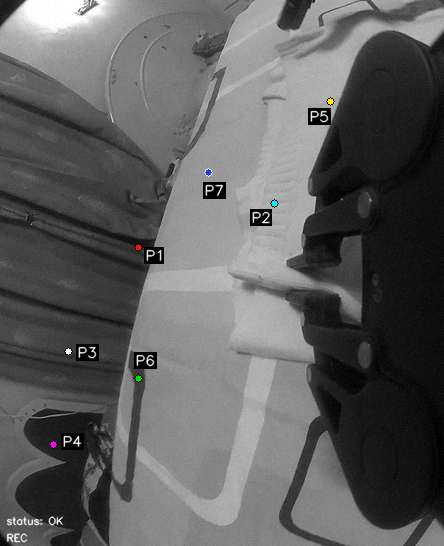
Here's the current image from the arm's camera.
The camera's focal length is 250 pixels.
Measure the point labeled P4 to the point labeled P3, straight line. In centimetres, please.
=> ~53.2 centimeters
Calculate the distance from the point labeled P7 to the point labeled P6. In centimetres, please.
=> ~27.9 centimeters
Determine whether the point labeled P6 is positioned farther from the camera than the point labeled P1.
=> no
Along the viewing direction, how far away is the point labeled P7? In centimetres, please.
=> ~30.4 centimeters
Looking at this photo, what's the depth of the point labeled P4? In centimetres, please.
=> ~80.4 centimeters
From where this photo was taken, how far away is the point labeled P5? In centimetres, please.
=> ~17.6 centimeters
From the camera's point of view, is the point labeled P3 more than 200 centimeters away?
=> no
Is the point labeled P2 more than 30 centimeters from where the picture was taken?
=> no
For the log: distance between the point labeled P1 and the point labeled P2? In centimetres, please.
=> ~105.3 centimeters
